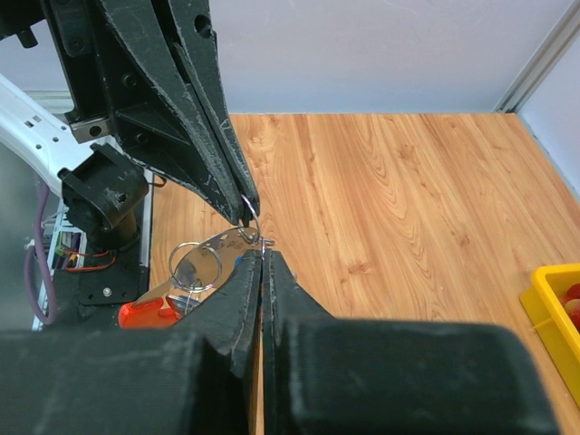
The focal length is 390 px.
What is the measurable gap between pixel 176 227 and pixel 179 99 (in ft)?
1.359

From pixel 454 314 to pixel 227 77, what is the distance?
0.532 m

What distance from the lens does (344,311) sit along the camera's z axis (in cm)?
51.2

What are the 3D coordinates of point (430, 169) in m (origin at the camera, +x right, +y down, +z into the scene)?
(0.240, -0.084, 0.688)

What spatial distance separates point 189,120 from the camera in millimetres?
151

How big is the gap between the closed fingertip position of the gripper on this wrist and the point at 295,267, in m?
0.392

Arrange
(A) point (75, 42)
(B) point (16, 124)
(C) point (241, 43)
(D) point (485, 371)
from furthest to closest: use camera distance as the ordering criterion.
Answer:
(C) point (241, 43) > (B) point (16, 124) > (A) point (75, 42) > (D) point (485, 371)

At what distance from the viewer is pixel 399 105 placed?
812 mm

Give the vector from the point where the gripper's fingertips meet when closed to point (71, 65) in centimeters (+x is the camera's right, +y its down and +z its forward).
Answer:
(-8.0, -8.4, 1.5)

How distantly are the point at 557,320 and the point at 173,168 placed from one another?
506 millimetres

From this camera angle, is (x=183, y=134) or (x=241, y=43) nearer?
(x=183, y=134)

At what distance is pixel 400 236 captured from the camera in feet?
1.954

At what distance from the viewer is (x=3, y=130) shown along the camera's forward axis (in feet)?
1.242

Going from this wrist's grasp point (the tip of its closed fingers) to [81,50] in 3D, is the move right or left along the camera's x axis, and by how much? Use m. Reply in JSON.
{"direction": "left", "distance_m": 0.070}

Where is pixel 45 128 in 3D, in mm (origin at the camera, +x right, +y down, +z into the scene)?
(-258, -94, 390)

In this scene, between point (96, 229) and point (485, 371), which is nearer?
point (485, 371)

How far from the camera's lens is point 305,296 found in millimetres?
99

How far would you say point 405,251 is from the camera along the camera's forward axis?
58.1 cm

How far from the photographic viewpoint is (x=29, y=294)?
0.448m

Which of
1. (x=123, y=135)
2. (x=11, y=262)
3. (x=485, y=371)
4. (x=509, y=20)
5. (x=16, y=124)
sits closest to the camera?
(x=485, y=371)

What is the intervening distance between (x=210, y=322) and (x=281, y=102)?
0.718 metres

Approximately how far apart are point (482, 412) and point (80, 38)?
18.1 centimetres

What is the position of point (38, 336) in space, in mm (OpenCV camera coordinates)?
(-22, 11, 33)

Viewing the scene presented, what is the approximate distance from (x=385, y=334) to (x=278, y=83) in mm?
733

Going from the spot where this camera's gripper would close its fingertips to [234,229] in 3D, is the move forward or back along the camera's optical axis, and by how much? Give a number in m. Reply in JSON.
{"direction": "forward", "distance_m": 0.022}

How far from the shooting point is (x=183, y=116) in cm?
15.0

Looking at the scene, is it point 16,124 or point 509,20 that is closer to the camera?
point 16,124
